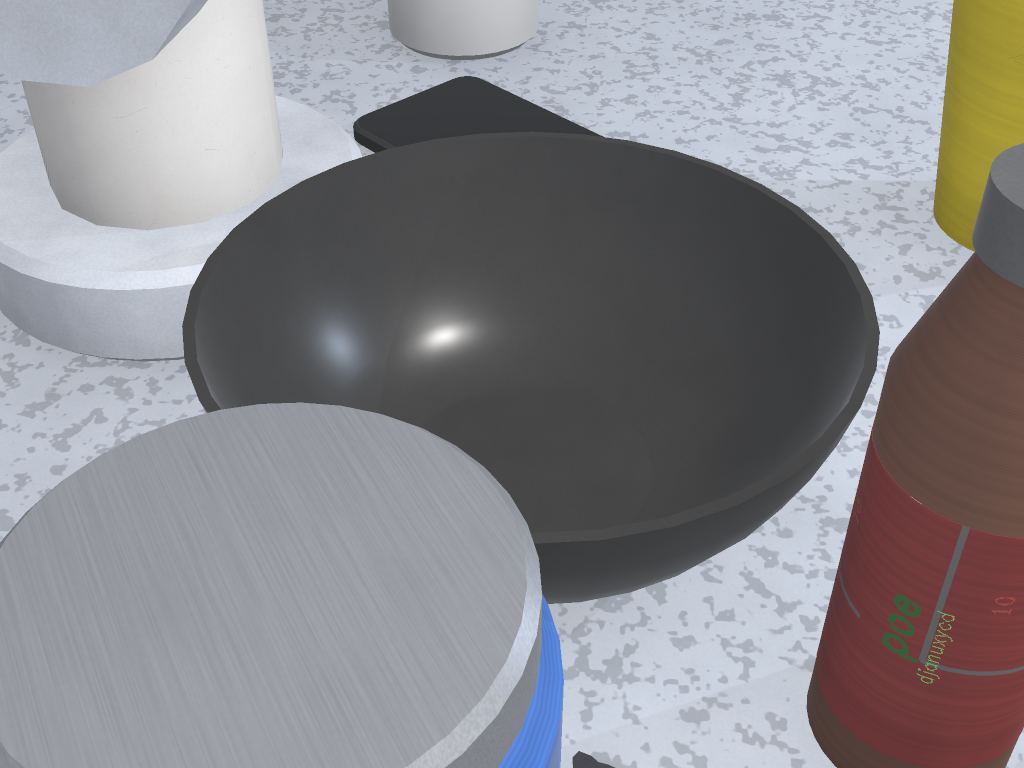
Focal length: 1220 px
proximity winner the spot at [282, 728] vs the bowl seen at [557, 334] = spot at [282, 728]
foreground pick, the spot at [970, 460] vs the spot at [797, 189] = spot at [970, 460]
distance between the bowl seen at [557, 334] and the spot at [653, 357] (mm) = 32
dist the spot at [797, 189] to the spot at [876, 705] (mm) = 267
the spot at [876, 705] camera depth (mm) = 260
camera depth of the spot at [380, 161] (mm) = 371
measured depth of the spot at [653, 357] (mm) = 378
the spot at [970, 460] → the spot at [380, 161] length (mm) = 215
